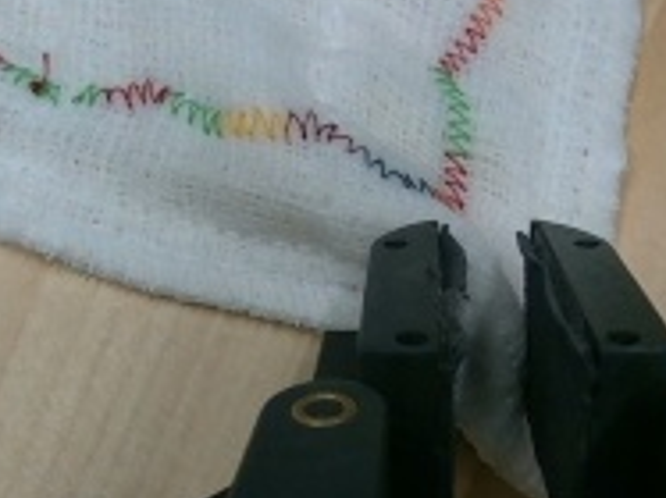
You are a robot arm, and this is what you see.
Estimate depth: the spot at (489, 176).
109 millimeters

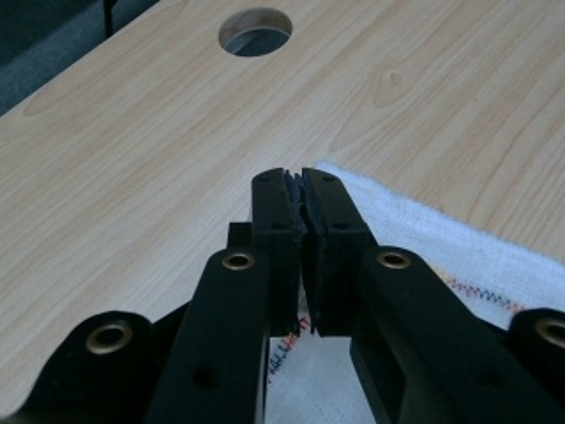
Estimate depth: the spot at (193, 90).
233 millimeters

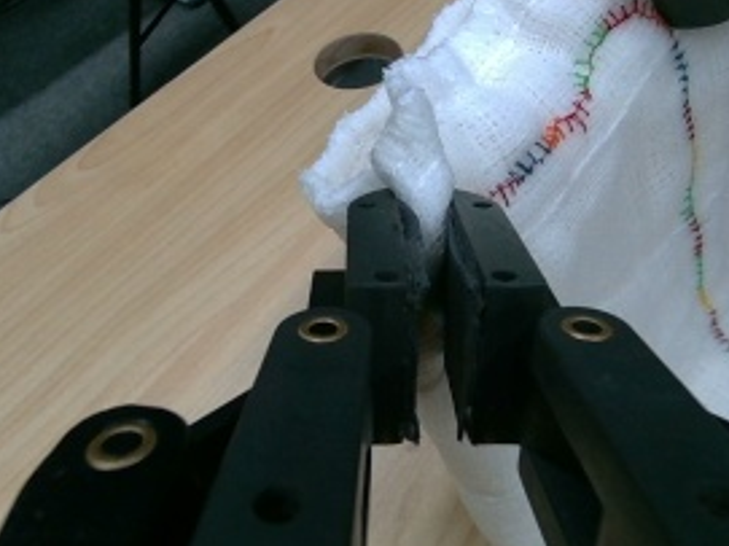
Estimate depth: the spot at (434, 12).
335 millimeters

